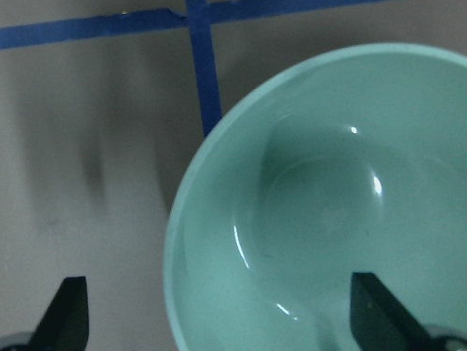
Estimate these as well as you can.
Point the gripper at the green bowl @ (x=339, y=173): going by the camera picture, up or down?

up

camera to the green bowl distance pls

approx. 20.1 centimetres

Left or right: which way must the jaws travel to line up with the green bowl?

right

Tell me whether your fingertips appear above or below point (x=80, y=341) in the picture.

above

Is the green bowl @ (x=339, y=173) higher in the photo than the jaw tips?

yes

